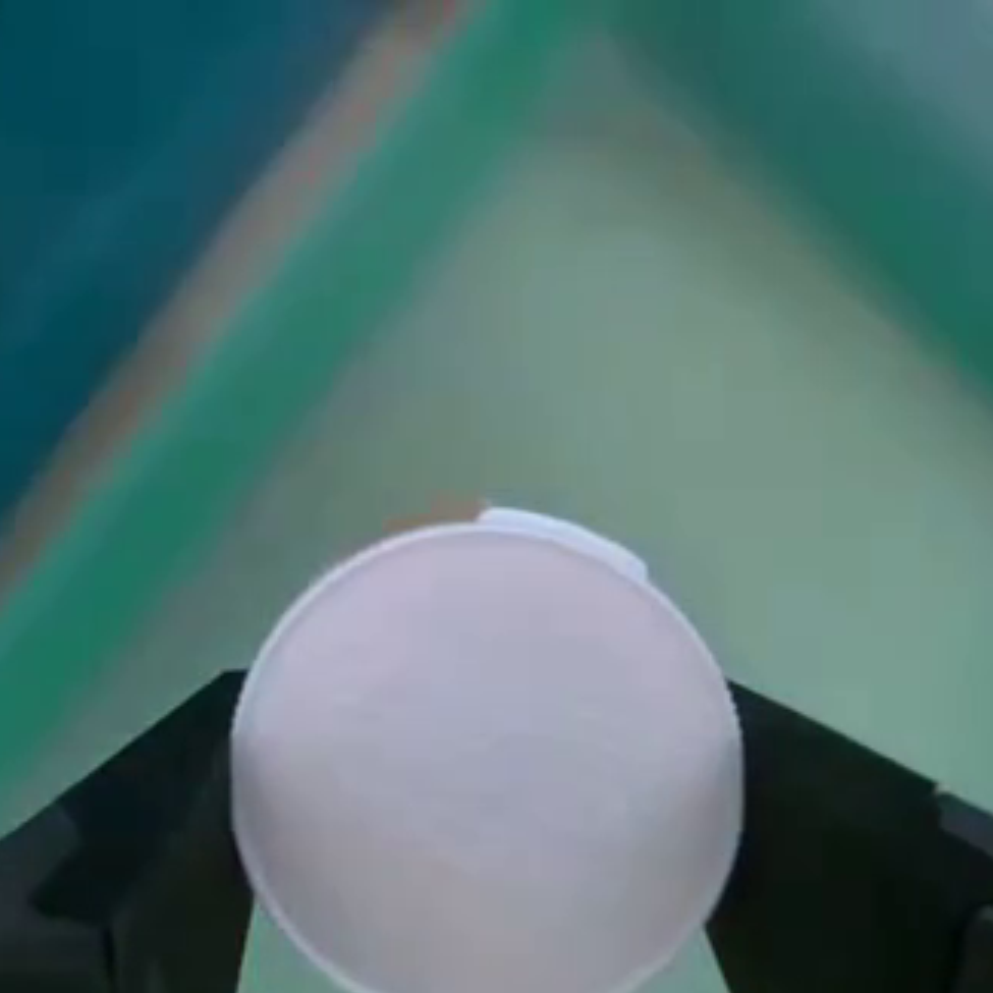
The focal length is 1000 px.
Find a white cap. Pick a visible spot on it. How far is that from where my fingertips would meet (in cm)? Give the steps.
Where the fingertips would meet: pixel (478, 721), depth ≈ 10.9 cm
White cap: pixel (487, 737), depth ≈ 8.5 cm
Ahead = object depth − fingertip depth = 8.5 − 10.9 = -2.4 cm
Right of the fingertips ≈ -0.2 cm
Down from the fingertips ≈ -0.3 cm
Straight-line distance = √(ahead² + right² + down²) = √((-2.4)² + (-0.2)² + (-0.3)²) = 2.4 cm
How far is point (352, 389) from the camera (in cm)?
18.2
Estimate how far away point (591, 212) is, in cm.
18.3
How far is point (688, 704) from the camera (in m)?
0.085
